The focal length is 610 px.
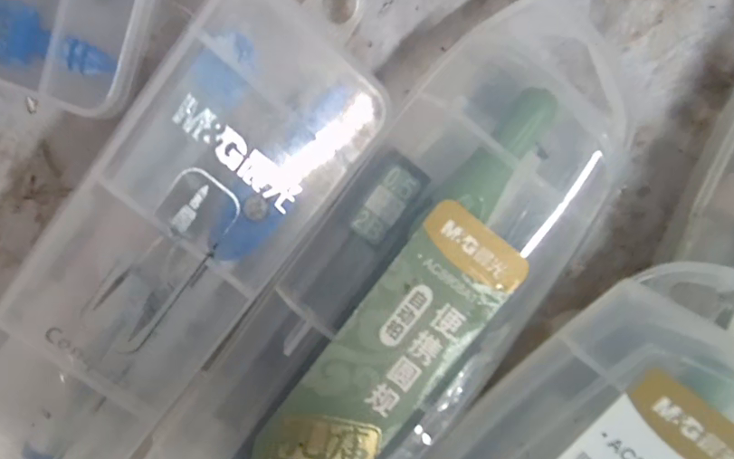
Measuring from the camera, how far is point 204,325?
0.407ft

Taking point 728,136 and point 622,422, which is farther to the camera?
point 728,136

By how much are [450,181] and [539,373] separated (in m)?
0.039

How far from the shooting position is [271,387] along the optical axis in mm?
126

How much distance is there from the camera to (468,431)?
0.132 metres

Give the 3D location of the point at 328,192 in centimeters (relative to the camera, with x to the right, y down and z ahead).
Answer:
(-0.9, -0.7, 12.8)

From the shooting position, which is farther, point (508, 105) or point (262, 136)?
point (508, 105)

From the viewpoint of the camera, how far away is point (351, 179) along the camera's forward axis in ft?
0.436

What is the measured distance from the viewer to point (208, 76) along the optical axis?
117 mm

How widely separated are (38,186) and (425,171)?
85 millimetres

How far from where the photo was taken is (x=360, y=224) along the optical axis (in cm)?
13.2

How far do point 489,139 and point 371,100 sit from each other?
2.7cm

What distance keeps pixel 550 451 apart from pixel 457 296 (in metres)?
0.030

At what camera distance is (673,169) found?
5.94 inches

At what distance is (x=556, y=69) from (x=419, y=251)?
4.7 centimetres

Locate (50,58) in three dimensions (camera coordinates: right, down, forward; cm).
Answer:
(-6.8, -3.5, 12.1)

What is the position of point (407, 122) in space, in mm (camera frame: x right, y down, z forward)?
(7, -21, 136)

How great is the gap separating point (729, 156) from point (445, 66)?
55mm

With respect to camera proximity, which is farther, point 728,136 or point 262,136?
point 728,136

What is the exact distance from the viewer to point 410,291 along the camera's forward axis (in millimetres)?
126

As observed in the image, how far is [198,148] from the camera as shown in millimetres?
116
